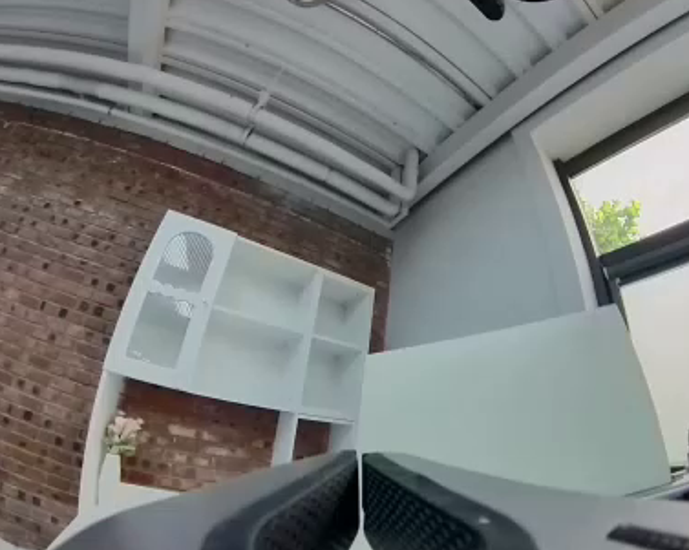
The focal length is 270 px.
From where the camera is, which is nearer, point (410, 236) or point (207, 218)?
point (207, 218)

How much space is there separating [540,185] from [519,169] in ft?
0.879

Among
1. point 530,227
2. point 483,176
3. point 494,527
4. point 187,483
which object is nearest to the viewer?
point 494,527

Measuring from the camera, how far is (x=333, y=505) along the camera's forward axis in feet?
0.246

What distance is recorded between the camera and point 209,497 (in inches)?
2.36

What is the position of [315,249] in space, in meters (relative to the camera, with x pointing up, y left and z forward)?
(0.163, 0.185, 1.752)

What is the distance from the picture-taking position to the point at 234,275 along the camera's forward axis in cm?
133.8

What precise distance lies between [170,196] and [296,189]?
0.785 m

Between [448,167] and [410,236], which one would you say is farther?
[410,236]

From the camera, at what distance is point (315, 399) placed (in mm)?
1290

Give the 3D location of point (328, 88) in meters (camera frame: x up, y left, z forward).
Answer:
(1.135, 0.108, 1.560)

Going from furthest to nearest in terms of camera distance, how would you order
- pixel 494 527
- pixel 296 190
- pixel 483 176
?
pixel 296 190 > pixel 483 176 > pixel 494 527

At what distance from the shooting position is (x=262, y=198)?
1.714 metres

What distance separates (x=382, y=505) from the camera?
77 mm

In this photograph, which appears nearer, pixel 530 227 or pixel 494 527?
pixel 494 527

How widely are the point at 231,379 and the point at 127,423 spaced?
46.4 cm

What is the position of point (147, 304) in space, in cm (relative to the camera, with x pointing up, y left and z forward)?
(-8.3, 70.6, 87.5)

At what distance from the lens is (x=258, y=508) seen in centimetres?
5.5

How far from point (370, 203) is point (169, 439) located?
1.680 meters

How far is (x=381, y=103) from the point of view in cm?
163.2

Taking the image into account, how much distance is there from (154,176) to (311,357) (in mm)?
1363

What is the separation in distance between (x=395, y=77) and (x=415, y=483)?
188.5 centimetres

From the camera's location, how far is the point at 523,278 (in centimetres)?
109.6
